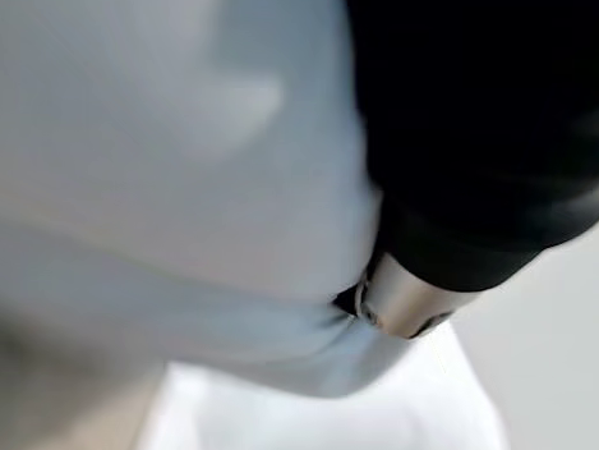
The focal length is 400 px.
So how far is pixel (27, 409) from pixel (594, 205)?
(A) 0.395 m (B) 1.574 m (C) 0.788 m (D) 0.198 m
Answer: D
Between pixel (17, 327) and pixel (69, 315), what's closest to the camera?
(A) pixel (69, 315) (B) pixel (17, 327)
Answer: A
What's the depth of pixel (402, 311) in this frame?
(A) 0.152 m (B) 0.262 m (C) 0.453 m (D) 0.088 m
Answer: D
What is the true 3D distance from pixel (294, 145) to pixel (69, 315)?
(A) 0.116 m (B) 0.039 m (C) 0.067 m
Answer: C
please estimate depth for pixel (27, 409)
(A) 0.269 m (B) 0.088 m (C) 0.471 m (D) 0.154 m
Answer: D
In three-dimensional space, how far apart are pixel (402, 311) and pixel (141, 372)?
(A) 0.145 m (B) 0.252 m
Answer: A
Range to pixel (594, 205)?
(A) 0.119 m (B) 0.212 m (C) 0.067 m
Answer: C
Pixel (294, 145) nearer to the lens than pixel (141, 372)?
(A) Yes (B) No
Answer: A
